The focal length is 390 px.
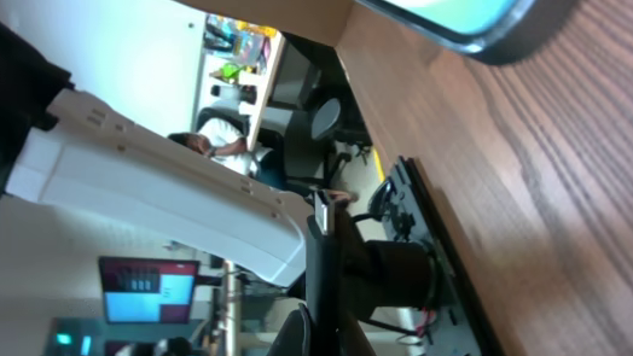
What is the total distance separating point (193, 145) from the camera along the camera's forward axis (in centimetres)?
259.2

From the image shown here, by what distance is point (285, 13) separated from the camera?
72.8 centimetres

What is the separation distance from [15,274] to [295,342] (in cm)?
374.9

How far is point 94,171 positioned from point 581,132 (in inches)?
12.66

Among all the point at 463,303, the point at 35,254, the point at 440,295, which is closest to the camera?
the point at 463,303

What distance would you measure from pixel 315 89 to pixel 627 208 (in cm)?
213.3

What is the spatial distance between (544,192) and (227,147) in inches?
95.21

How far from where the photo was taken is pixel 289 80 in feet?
8.039

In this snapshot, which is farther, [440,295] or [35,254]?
[35,254]

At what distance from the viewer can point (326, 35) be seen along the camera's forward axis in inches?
30.51

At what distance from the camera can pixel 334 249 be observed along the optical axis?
84 mm

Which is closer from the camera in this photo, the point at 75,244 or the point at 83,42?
the point at 83,42

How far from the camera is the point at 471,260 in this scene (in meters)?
0.365

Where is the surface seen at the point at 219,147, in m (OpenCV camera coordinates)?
(-0.641, -0.200, 2.610)

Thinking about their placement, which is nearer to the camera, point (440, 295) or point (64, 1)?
point (440, 295)

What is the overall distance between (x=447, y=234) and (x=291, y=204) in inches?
7.16

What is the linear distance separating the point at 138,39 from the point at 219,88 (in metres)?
0.559

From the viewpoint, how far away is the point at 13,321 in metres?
3.170

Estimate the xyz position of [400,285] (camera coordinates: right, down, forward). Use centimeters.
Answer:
(7.5, 9.6, 34.8)

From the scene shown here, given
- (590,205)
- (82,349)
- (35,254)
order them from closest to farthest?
1. (590,205)
2. (35,254)
3. (82,349)

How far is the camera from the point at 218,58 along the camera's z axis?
2.373m

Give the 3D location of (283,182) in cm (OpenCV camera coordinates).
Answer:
(-22.4, 3.3, 268.2)

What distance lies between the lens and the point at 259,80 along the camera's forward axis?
7.505 ft
